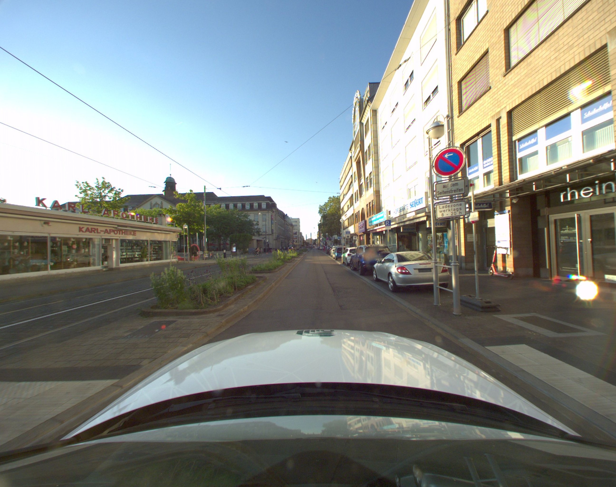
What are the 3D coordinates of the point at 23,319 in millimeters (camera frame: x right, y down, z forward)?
(-6826, 1818, 5452)

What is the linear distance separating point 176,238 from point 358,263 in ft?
76.0

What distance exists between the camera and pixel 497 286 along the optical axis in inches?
294

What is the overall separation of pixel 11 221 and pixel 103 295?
9.28 m

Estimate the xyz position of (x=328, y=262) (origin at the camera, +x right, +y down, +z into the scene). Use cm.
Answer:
(168, 203, 2349)

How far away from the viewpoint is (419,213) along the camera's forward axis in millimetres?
16169

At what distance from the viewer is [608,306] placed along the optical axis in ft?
16.1

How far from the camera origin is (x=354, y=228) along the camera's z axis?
3862cm

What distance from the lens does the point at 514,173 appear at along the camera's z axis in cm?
876

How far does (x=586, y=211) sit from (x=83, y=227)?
25.5 meters

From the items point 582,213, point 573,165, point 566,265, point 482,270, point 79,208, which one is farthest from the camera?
point 79,208

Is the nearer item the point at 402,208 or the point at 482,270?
the point at 482,270

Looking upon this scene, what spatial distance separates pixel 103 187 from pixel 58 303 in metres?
26.1

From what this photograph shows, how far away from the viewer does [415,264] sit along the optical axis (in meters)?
7.15

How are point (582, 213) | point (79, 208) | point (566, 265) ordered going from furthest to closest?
point (79, 208), point (566, 265), point (582, 213)

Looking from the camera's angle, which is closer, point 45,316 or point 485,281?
point 45,316

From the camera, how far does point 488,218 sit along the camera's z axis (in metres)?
11.7

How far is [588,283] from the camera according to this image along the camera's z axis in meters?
7.03

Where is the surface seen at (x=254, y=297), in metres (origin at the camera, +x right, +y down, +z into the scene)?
(-1.74, 1.63, 6.91)

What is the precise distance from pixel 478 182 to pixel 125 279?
18.9 metres

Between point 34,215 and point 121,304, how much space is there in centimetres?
1178

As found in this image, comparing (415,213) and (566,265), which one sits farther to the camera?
(415,213)

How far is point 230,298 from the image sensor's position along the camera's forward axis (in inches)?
246
